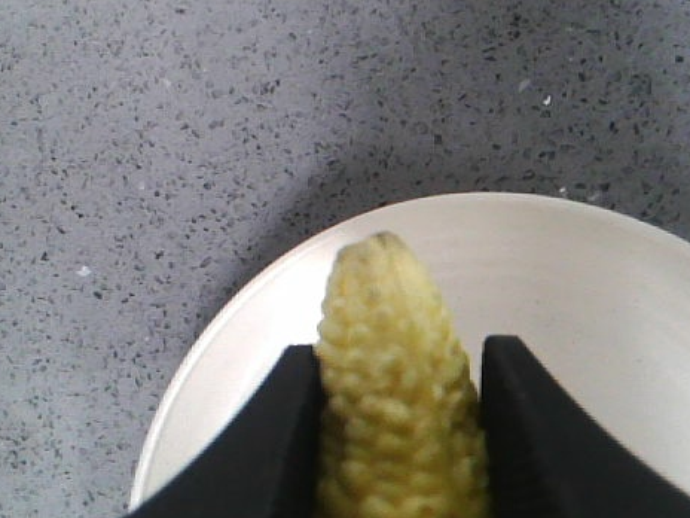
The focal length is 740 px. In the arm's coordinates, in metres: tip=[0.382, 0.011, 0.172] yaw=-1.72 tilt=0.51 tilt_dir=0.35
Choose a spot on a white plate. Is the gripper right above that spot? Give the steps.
White plate: at (656, 326)
Going straight down, the gripper lands at: (403, 388)
Error right in the image ≈ 0.045 m
Error up in the image ≈ 0.006 m
Image right, in the arm's axes = (cos(yaw), sin(yaw)) = (cos(-1.72), sin(-1.72)) = (-0.149, -0.989)
Image up, in the arm's axes = (-sin(yaw), cos(yaw)) = (0.989, -0.149)
Move = error right × image right + error up × image up = 0.045 × (-0.149, -0.989) + 0.006 × (0.989, -0.149) = (-0.001, -0.045) m
New position = tip + move = (0.382, 0.011) + (-0.001, -0.045) = (0.381, -0.034) m
Distance to move = √((-0.001)² + (-0.045)²) = 0.045 m
Lined up (within 0.02 m)? 0.045 ≥ 0.02, so no
